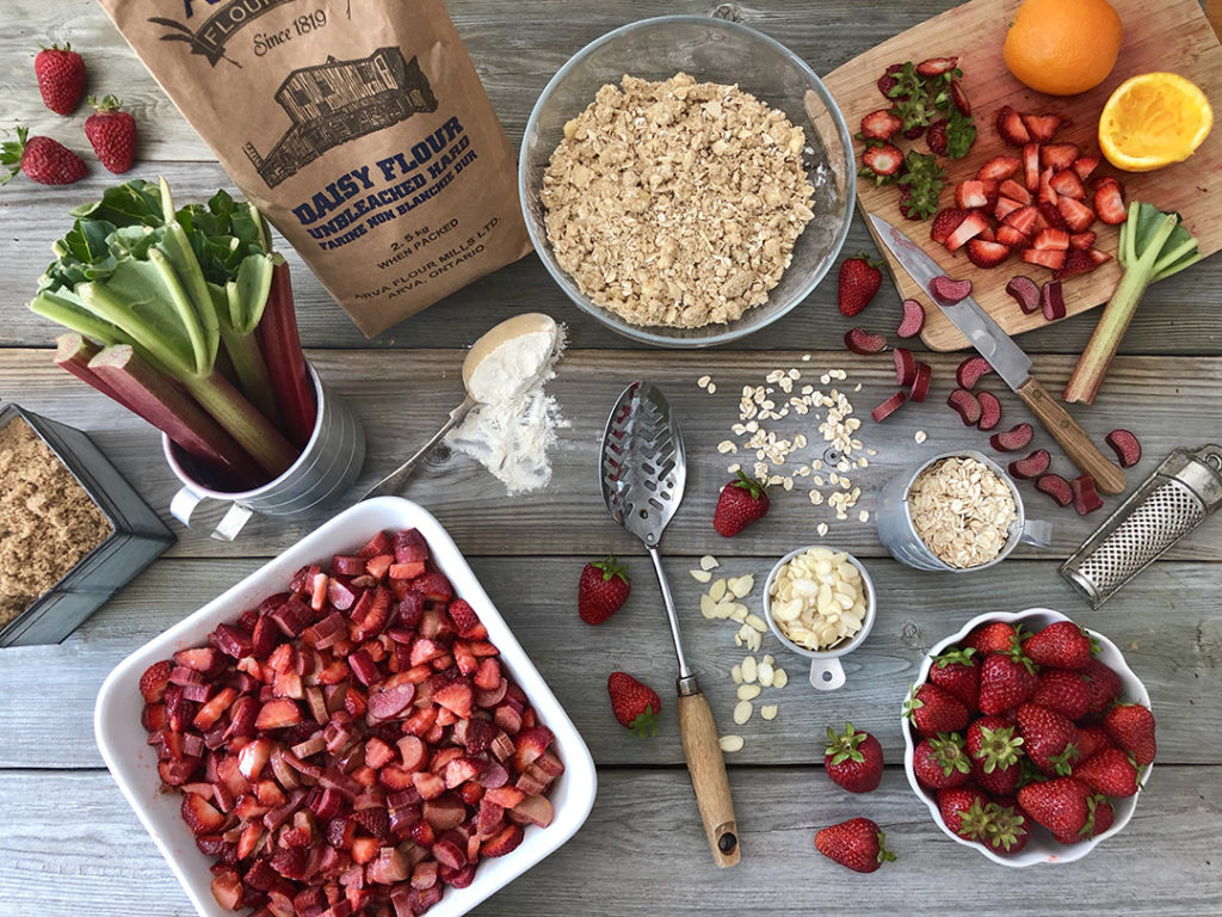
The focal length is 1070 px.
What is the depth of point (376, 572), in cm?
57.8
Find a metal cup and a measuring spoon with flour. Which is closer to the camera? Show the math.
Metal cup: pixel (291, 486), depth ≈ 57.5 cm
Measuring spoon with flour: pixel (488, 380), depth ≈ 64.2 cm
Depths: 57.5 < 64.2
Answer: metal cup
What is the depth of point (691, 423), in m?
0.657
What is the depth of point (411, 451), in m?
0.655
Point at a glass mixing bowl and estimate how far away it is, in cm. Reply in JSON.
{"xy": [704, 65], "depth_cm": 65.1}
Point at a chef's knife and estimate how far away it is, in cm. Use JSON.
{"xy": [1005, 361], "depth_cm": 64.3}
